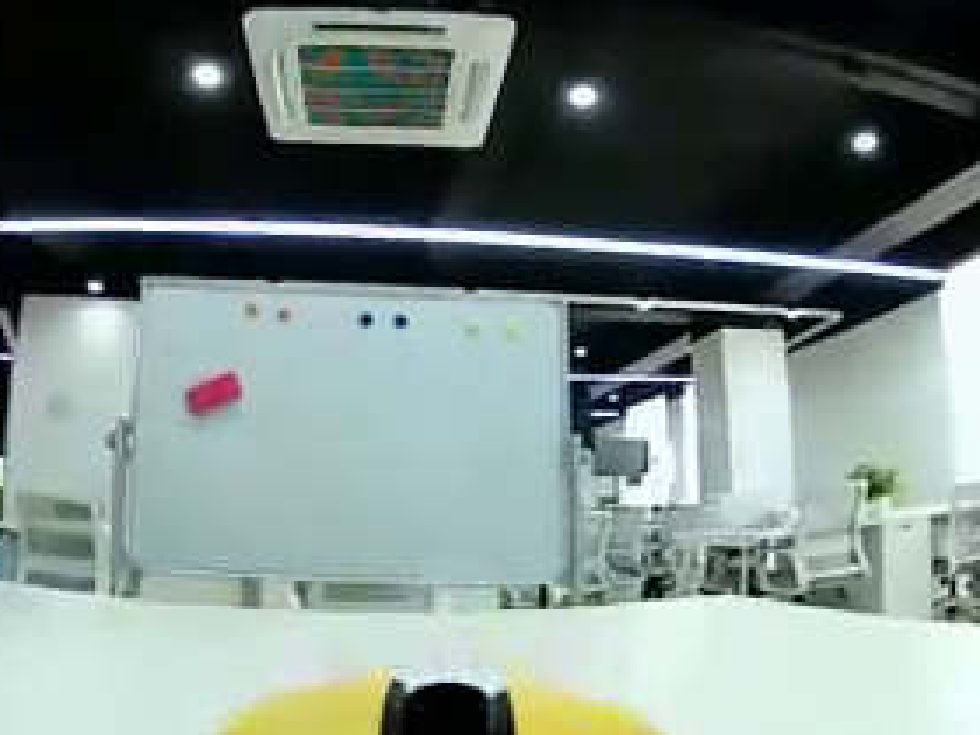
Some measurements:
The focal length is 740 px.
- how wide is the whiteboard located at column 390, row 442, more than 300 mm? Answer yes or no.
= yes
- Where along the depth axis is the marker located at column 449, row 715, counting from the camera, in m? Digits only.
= 0.105
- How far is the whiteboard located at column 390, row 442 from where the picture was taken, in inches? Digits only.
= 56.1
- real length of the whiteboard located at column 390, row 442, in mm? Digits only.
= 864
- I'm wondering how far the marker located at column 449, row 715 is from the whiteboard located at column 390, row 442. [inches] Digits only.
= 52.6
